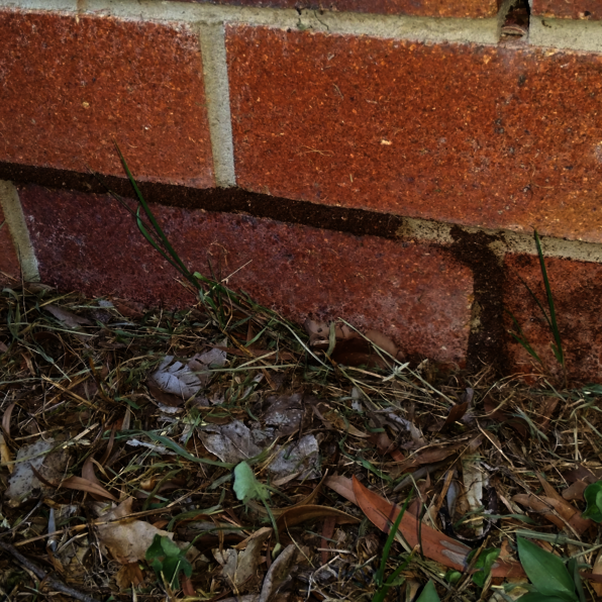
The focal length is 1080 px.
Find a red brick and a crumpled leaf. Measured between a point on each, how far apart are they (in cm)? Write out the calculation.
Red brick: at (257, 268), depth ~ 57.3 cm
Crumpled leaf: at (412, 529), depth ~ 47.7 cm
Difference in the image plane ~ 13.9 cm
Depth difference = 57.3 - 47.7 = 9.6 cm
Straight-line distance = sqrt(difference in the image plane**2 + depth difference**2) = sqrt(13.9**2 + 9.6**2) = 16.9 cm
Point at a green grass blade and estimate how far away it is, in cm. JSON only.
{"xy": [156, 223], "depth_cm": 54.6}
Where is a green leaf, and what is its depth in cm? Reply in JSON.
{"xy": [545, 571], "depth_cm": 45.1}
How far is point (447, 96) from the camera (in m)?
0.48
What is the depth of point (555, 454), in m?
0.51
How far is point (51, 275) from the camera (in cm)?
62.8
